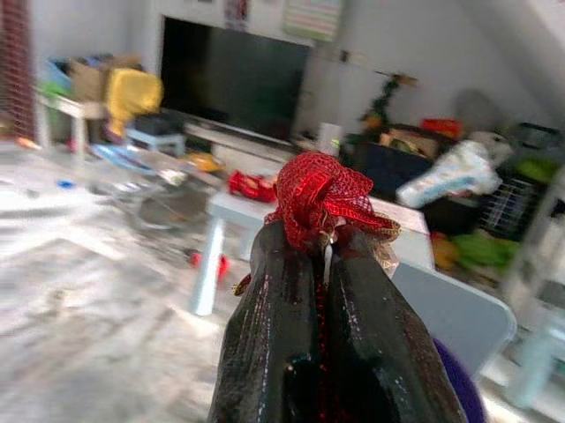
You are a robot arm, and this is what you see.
By my estimate, the point at (x=92, y=357) is 41.1 inches from the camera.
Of the point at (x=261, y=181) and the point at (x=493, y=340), the one in front from the camera's view is the point at (x=493, y=340).
The estimated depth of the point at (x=162, y=382) from the camera is 40.3 inches.
The straight-line distance between the point at (x=261, y=181) and the point at (x=353, y=209) is 42.2 inches.
Comparing the point at (x=353, y=209) with the point at (x=112, y=348), the object at greater depth is the point at (x=112, y=348).
The camera's distance to the point at (x=310, y=252) comes out to 3.1 inches.
